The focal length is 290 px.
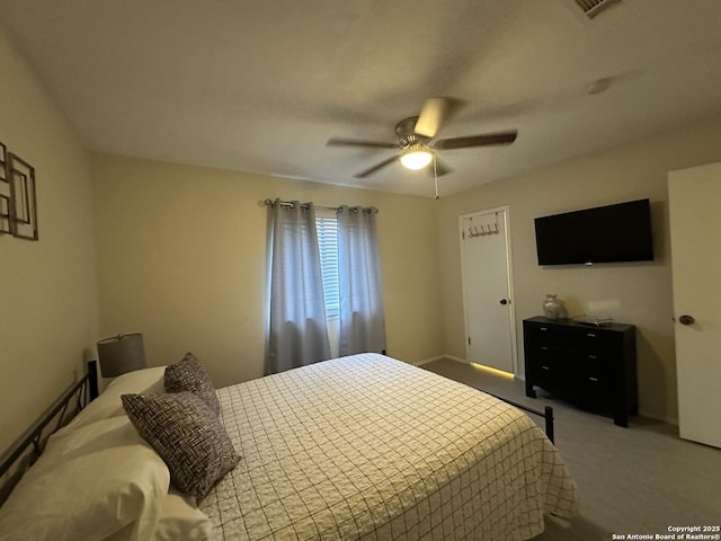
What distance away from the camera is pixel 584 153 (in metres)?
2.92

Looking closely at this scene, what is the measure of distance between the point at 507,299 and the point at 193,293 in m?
3.63

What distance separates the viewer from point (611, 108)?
2.04 metres

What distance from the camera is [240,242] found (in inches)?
117

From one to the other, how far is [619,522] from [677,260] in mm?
1917

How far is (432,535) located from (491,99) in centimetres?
232

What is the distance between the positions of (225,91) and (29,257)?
1270mm

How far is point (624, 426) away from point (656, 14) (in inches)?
115

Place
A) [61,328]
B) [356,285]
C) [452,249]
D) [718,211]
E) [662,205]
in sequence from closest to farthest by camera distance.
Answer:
1. [61,328]
2. [718,211]
3. [662,205]
4. [356,285]
5. [452,249]

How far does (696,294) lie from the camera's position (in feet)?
7.17

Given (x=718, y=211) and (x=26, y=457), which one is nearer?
(x=26, y=457)

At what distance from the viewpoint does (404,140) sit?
2.12m

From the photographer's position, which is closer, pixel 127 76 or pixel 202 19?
pixel 202 19

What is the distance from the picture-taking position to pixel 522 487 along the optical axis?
141 centimetres

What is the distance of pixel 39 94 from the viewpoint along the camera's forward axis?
4.90 ft

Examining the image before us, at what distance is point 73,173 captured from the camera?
1963 millimetres

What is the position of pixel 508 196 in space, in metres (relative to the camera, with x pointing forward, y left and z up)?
(3.60, -1.85, 0.92)

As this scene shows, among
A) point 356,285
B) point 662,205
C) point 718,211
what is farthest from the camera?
point 356,285

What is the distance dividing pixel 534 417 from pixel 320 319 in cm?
230

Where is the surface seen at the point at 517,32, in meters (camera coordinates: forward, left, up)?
(1.32, -0.72, 1.09)

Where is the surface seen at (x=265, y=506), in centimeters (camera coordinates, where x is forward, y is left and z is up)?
(101, 33, -83)

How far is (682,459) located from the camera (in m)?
2.07

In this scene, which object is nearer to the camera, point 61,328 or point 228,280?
point 61,328
